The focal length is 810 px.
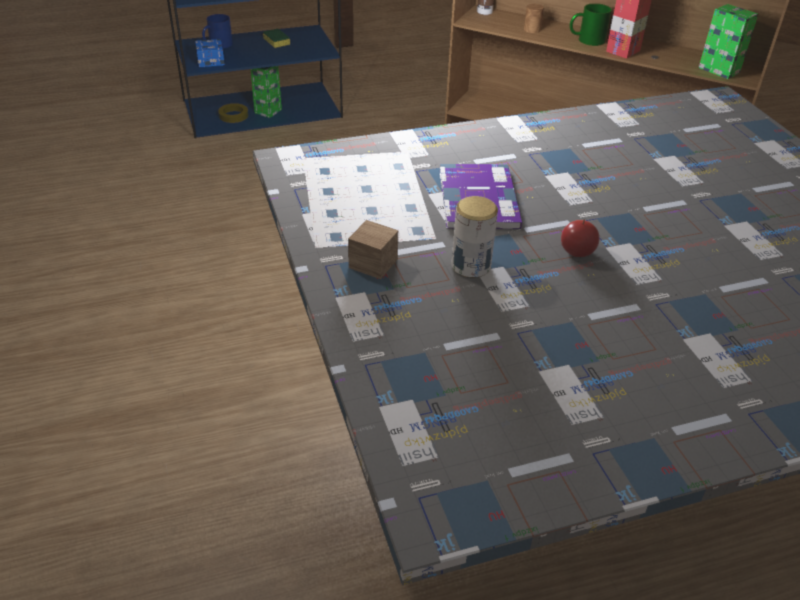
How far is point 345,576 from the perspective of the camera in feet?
5.469

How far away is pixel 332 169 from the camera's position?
5.196 feet

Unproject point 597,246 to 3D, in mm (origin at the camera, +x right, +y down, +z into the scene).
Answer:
(333, -90, 1370)

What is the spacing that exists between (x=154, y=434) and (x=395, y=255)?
0.908 meters

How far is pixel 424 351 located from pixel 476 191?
0.426m

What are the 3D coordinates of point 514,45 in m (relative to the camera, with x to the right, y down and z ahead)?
(0.358, -0.796, 2.544)

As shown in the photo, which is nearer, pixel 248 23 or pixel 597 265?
pixel 597 265

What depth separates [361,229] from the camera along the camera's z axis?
1.331m

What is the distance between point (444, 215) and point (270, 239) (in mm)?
1169

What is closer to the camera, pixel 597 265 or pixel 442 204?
pixel 597 265

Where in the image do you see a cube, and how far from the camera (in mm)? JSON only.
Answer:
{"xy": [373, 249], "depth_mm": 1299}

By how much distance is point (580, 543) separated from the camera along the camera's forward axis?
1.740 m

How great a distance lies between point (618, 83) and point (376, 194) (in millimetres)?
1267

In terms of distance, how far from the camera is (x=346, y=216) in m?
1.464

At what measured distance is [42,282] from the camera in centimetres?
235.2

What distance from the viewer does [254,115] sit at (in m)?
3.126

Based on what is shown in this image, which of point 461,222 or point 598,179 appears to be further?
point 598,179

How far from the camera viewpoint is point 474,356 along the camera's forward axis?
1.199 meters
